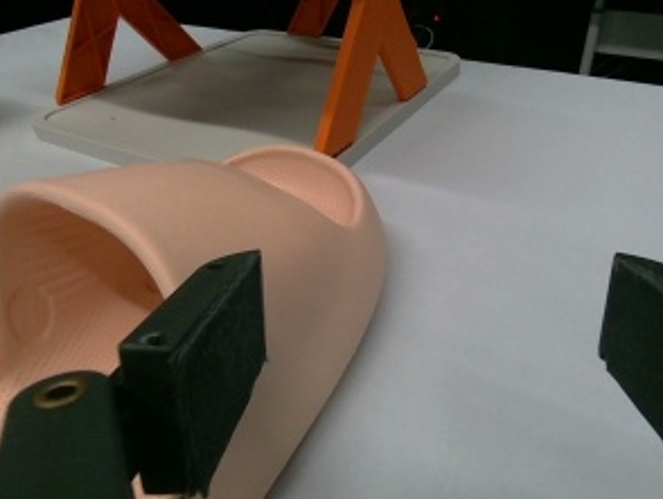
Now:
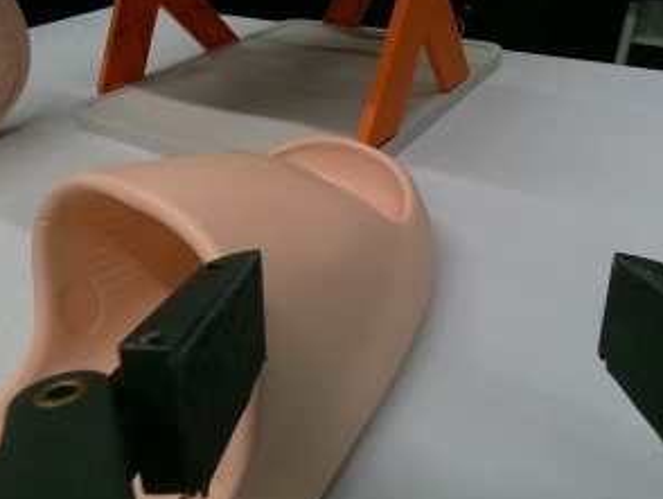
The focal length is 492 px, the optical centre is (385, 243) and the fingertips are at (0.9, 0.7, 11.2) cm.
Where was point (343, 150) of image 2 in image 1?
[297, 158]
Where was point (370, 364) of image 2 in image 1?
[318, 363]
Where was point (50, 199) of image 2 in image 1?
out of view
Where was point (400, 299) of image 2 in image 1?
[347, 300]
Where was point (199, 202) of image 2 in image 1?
[147, 210]
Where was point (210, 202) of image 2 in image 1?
[159, 210]
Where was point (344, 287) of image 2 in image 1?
[288, 288]
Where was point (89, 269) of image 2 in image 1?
[37, 278]
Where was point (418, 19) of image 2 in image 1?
[372, 30]
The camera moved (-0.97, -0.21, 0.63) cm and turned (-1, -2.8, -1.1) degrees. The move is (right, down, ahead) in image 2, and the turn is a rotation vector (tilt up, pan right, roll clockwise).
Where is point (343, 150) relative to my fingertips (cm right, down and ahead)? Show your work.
Same point in image 1: (297, 158)
Lens distortion: small
Without the rotation = (297, 158) rotated by (1, 2.8, 1.1) degrees = (323, 148)
Disparity in x = 323 - 343 = -20 px
Pixels from centre = 323 - 385 = -62 px
Depth = (focal length × move right - pixels from centre × move ahead) / disparity = (492 × (-0.97) - (-62) × 0.63) / (-20) = (-477.24 - (-39.06)) / (-20) = -438.18 / (-20) = 21.9 cm
Right of the camera = (x - centre x) × depth / focal length = (343 - 385) × 21.9 / 492 = -1.9 cm
Down from the camera = (y - centre y) × depth / focal length = (150 - 243) × 21.9 / 492 = -4.1 cm
From the fingertips = (right, down, depth) - fingertips = (-1.9, -4.1, 21.9) - (0.9, 0.7, 11.2) = (-2.8, -4.8, 10.7) cm
Between the fingers? no
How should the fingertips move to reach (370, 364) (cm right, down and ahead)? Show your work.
Same point in image 1: (318, 363)
Lens distortion: small
Without the rotation = (318, 363) rotated by (1, 2.8, 1.1) degrees = (340, 352)
Disparity in x = 340 - 370 = -30 px
Pixels from centre = 340 - 385 = -45 px
Depth = (focal length × move right - pixels from centre × move ahead) / disparity = (492 × (-0.97) - (-45) × 0.63) / (-30) = (-477.24 - (-28.35)) / (-30) = -448.89 / (-30) = 15.0 cm
Right of the camera = (x - centre x) × depth / focal length = (370 - 385) × 15.0 / 492 = -0.5 cm
Down from the camera = (y - centre y) × depth / focal length = (364 - 243) × 15.0 / 492 = 3.7 cm
From the fingertips = (right, down, depth) - fingertips = (-0.5, 3.7, 15.0) - (0.9, 0.7, 11.2) = (-1.4, 3.0, 3.8) cm
Between the fingers? no
